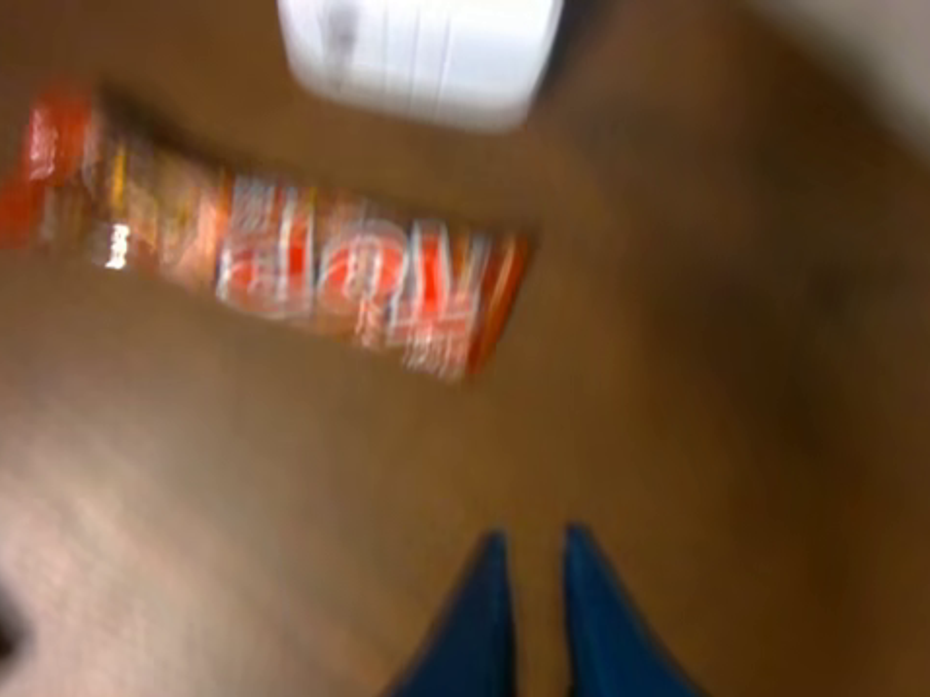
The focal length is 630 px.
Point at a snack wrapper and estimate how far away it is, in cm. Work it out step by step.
Location: (378, 275)
Endpoints: (18, 164), (511, 306)
Span in pixels = sqrt((511 - 18)^2 + (306 - 164)^2) = 513 px
Actual span ≈ 18.6 cm
Depth = focal length * actual span / span in pixels = 630 * 18.6 / 513 = 22.8 cm
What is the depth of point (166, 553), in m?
0.235
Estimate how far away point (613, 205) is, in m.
0.265
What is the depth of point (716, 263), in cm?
27.4
